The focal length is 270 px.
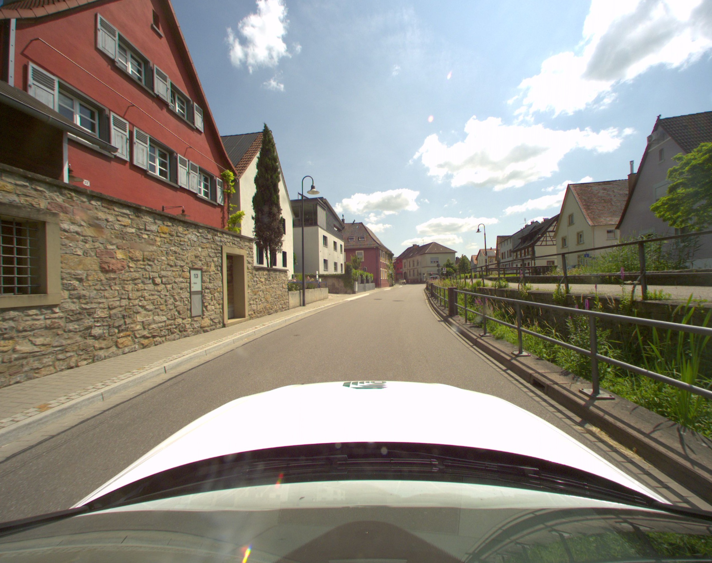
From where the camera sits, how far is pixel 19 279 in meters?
3.95

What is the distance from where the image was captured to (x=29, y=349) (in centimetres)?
377

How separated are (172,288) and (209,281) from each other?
124cm

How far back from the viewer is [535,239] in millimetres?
48579

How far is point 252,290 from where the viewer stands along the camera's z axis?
31.7ft

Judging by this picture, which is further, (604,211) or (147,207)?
(604,211)

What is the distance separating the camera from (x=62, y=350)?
4.12 m

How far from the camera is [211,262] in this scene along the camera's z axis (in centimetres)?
749

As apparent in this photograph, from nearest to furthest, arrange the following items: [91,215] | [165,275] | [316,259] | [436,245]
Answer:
[91,215] → [165,275] → [316,259] → [436,245]

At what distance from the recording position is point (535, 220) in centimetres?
6169

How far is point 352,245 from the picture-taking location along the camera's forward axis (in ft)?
155

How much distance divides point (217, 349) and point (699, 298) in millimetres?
8442

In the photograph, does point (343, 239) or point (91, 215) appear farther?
point (343, 239)

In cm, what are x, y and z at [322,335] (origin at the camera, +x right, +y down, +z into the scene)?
(-106, 149, 729)

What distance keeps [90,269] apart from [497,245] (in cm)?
8427

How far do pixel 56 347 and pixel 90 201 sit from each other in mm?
2400

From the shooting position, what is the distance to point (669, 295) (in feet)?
14.7

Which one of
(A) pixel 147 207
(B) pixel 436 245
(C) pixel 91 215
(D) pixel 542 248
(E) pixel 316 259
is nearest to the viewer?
(C) pixel 91 215

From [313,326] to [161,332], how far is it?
3964mm

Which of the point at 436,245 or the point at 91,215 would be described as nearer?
the point at 91,215

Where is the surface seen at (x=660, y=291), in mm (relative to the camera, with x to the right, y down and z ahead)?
(5591, 218, 4971)

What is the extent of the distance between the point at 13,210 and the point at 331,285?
24.3m

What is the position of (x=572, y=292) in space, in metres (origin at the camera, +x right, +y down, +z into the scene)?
(5.02, 0.29, 6.32)
